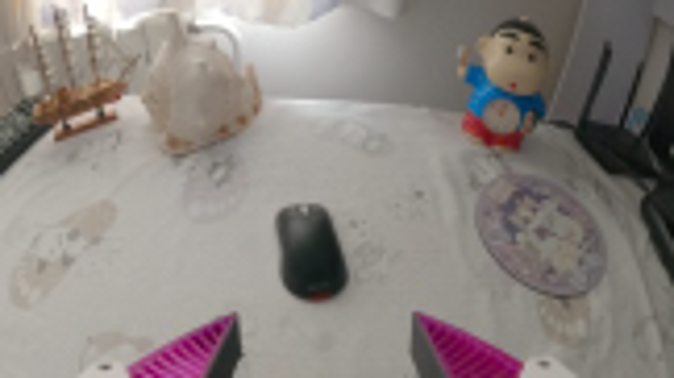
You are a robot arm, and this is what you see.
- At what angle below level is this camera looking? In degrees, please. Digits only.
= 42
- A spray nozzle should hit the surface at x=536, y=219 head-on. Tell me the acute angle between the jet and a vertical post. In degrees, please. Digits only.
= 2
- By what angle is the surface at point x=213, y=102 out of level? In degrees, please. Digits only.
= 87
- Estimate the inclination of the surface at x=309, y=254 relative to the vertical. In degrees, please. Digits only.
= 83
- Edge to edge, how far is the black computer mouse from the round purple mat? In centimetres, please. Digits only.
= 18.9
